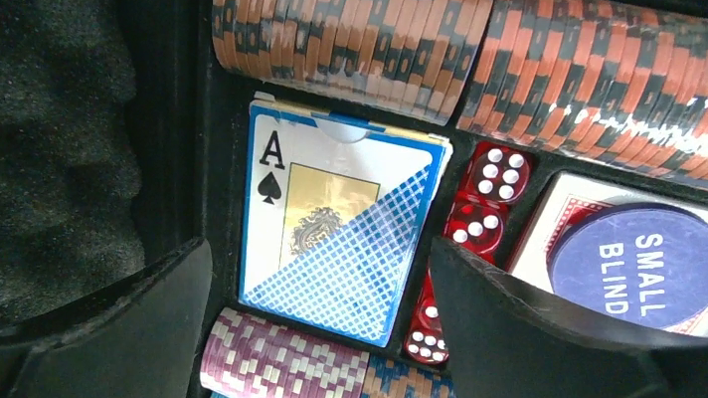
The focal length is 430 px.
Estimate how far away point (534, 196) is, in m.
0.14
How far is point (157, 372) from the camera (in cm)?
10.0
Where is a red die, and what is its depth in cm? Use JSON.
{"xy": [499, 169], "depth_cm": 13.2}
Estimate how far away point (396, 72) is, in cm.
10.7
